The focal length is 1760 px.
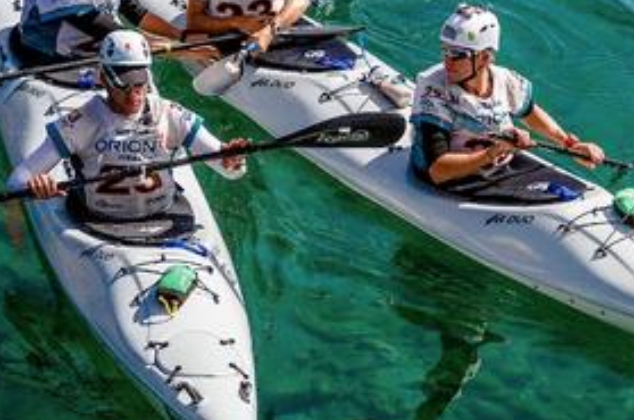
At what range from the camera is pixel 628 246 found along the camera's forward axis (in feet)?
39.7

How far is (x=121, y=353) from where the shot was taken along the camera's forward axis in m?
11.1

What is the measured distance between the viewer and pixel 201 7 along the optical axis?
14373 mm

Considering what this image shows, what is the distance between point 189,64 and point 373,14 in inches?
74.9

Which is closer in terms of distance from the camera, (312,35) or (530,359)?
(530,359)

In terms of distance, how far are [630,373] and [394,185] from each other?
2318 mm

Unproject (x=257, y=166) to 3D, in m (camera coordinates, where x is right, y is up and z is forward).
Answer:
(-0.46, 0.34, 13.89)

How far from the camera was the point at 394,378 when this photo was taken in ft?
38.9

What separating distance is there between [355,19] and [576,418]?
5203 mm

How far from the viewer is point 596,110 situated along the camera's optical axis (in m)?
14.7

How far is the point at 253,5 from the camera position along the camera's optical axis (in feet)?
47.4

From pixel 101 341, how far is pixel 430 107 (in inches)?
115

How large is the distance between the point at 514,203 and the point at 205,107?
10.4ft

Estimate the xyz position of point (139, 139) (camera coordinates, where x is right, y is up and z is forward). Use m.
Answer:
(-1.15, 0.46, 11.58)

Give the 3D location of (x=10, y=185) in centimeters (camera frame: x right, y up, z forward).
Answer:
(-193, 16, 1127)

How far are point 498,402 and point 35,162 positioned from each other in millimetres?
3419

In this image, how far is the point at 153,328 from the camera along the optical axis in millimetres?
11035

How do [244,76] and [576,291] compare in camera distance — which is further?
[244,76]

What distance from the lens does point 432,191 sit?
12855mm

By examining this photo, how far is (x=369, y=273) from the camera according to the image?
12799mm
